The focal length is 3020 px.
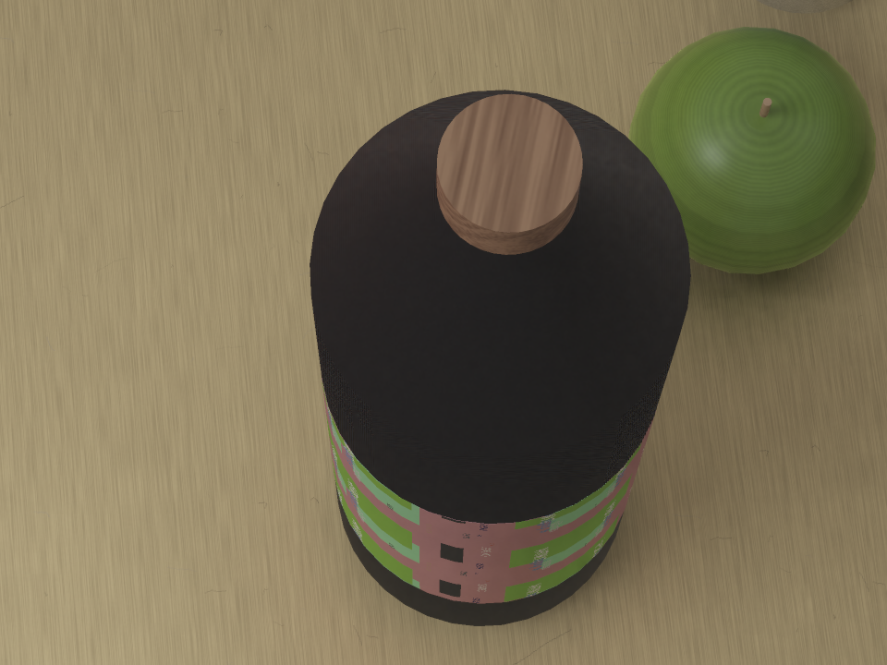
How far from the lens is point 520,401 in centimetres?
67.3

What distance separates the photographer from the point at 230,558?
3.003 ft

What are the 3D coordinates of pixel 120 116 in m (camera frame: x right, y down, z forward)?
(-0.102, -0.068, 0.952)

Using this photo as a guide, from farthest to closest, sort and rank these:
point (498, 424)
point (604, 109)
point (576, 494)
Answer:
1. point (604, 109)
2. point (576, 494)
3. point (498, 424)

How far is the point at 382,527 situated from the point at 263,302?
13.9 centimetres

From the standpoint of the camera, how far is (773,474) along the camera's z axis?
923 mm

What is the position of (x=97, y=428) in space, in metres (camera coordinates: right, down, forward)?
(-0.106, 0.029, 0.926)

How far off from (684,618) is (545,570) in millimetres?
87

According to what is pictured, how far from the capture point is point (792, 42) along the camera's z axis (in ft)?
2.947

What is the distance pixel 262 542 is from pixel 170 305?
8.0cm

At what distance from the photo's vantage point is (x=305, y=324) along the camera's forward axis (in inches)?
36.79

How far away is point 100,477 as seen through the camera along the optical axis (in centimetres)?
92.2

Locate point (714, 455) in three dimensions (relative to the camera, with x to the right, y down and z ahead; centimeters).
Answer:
(8.3, 3.8, 92.5)

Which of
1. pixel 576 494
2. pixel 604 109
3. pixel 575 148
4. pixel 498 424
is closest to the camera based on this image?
pixel 575 148

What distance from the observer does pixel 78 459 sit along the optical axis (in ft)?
3.028

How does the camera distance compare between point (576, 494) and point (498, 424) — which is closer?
point (498, 424)

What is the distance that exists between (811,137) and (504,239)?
278 millimetres

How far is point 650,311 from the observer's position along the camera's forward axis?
68.0cm

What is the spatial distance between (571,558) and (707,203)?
0.117 metres

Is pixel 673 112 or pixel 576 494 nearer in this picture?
pixel 576 494

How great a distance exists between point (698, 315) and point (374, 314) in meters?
0.280

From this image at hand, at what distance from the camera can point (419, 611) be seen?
911mm
